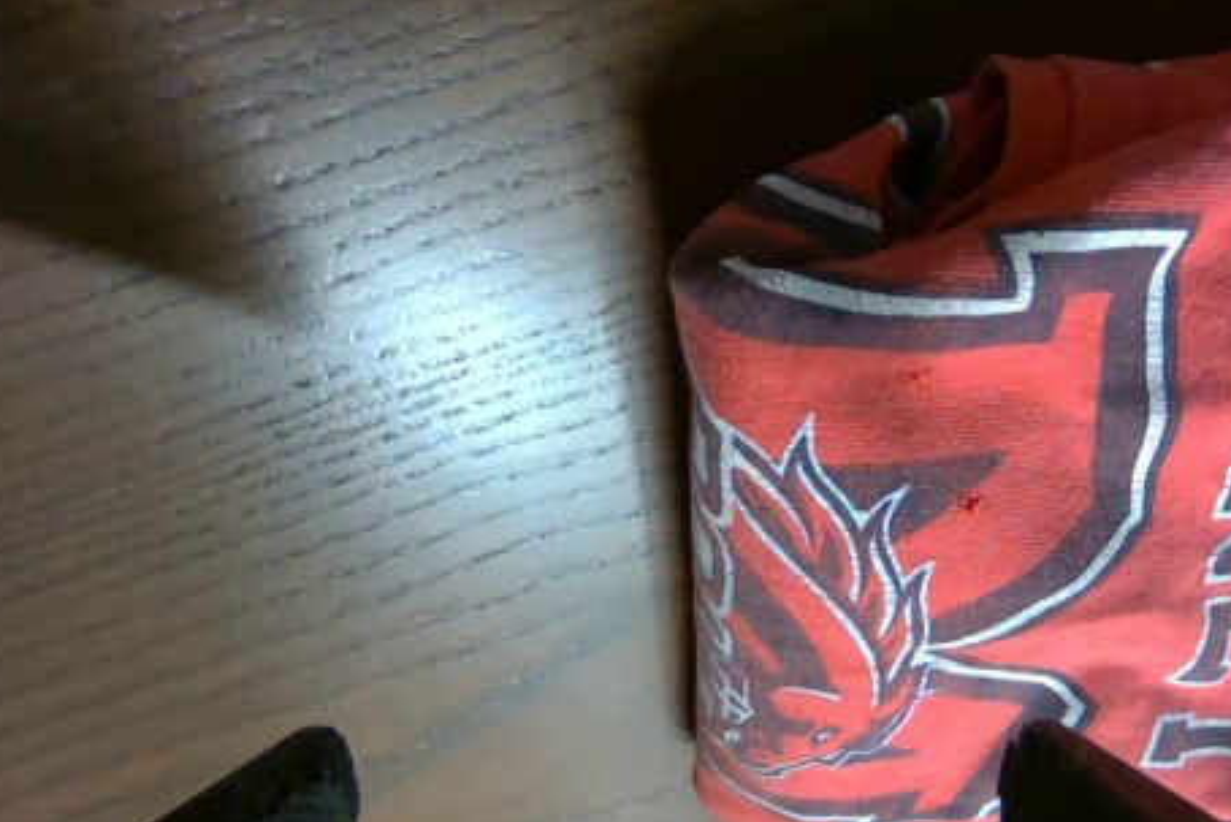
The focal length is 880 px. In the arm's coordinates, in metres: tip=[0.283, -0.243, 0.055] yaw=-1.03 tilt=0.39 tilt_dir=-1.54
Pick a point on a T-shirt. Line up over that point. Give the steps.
T-shirt: at (1113, 329)
Spot straight below the gripper: (542, 435)
Error right in the image ≈ 0.066 m
Error up in the image ≈ 0.032 m
Image right, in the arm's axes = (cos(yaw), sin(yaw)) = (cos(-1.03), sin(-1.03)) = (0.515, -0.857)
Image up, in the arm's axes = (-sin(yaw), cos(yaw)) = (0.857, 0.515)
Move = error right × image right + error up × image up = 0.066 × (0.515, -0.857) + 0.032 × (0.857, 0.515) = (0.061, -0.040) m
Target = tip + move = (0.283, -0.243) + (0.061, -0.040) = (0.344, -0.283) m
Length of the move = √(0.061² + (-0.040)²) = 0.073 m
Lined up already (within 0.02 m)? 0.073 ≥ 0.02, so no
